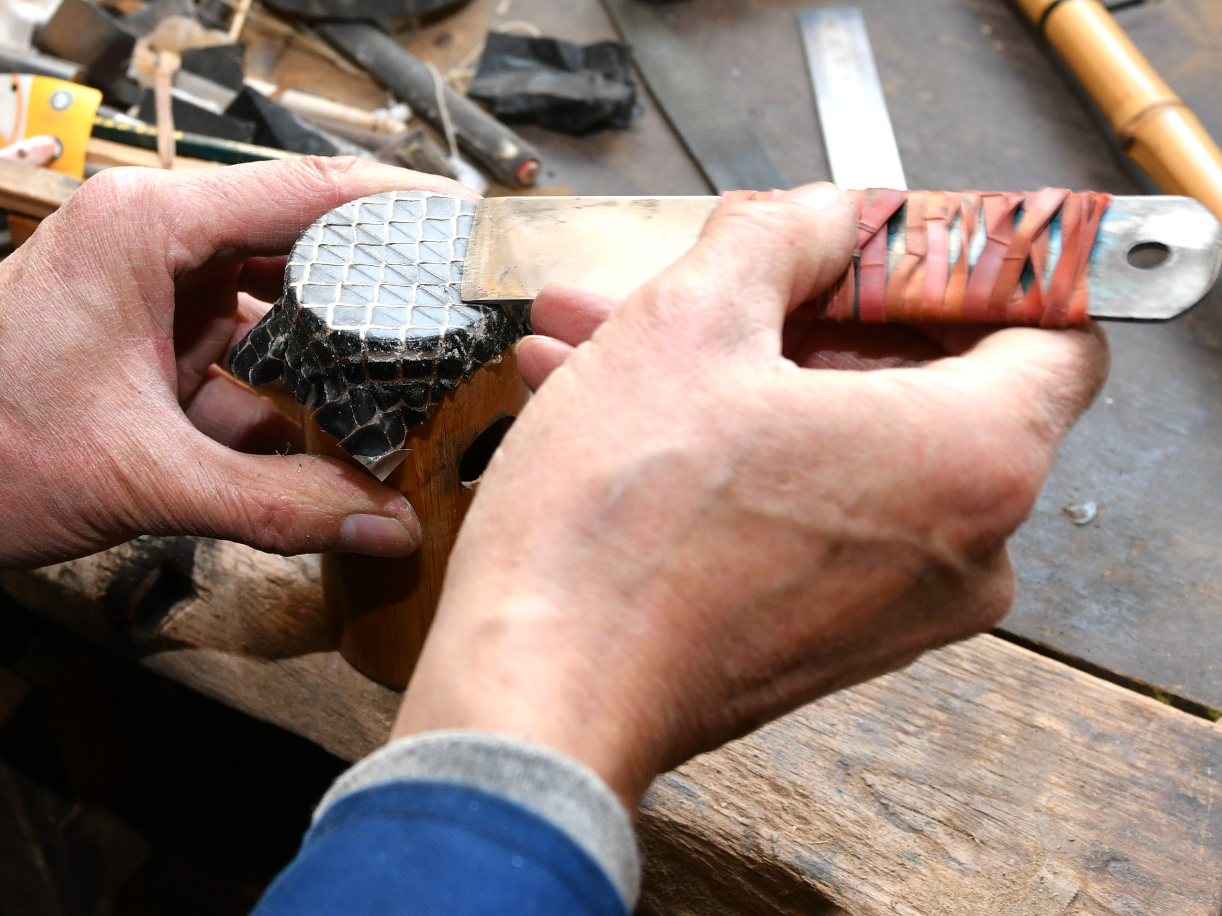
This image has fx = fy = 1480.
The scraping tool or the orange packaging: which one is farther away from the camera?
Answer: The orange packaging.
The black cloth scrap at (555, 82) or the spot at pixel (669, 556): which one is farther away from the camera?
Answer: The black cloth scrap at (555, 82).
Judging from the image, how far is the orange packaging at (20, 114) from the scraping tool at (660, 230) (cm)?
Answer: About 35.2 centimeters.
How far away from the viewer does the spot at pixel (964, 464) sit (cm)?
Answer: About 37.4 centimeters.
